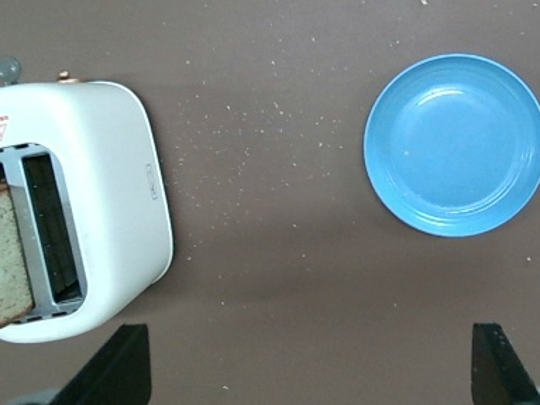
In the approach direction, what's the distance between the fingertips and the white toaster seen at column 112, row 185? About 32.0 cm
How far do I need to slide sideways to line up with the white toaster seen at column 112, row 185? Left by 20.0 cm
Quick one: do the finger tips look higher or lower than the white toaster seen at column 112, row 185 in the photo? Lower
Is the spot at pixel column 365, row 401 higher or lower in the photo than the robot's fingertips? Lower
